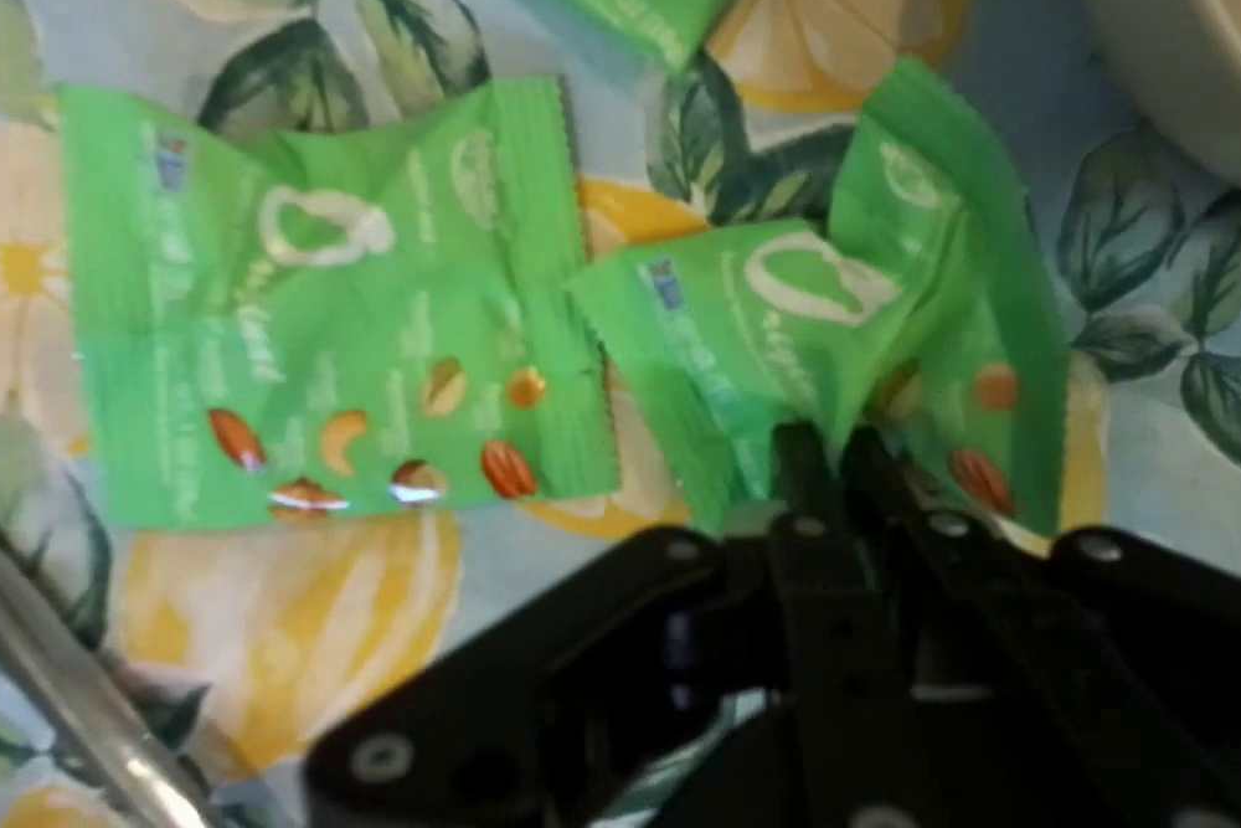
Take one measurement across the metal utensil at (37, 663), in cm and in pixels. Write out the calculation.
True size ≈ 1.4 cm
Edges: (18, 683), (70, 633)
Size in pixels = √((70 - 18)² + (683 - 633)²) = 72 px
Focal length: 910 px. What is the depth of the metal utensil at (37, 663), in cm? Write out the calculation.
Distance from the camera = focal length × true size / size in pixels = 910 × 1.4 / 72 = 17.7 cm
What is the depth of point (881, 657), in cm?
9.3
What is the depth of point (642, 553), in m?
0.119
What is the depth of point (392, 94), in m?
0.187
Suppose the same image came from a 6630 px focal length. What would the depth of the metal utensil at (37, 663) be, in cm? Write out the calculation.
Distance from the camera = focal length × true size / size in pixels = 6630 × 1.4 / 72 = 128.9 cm
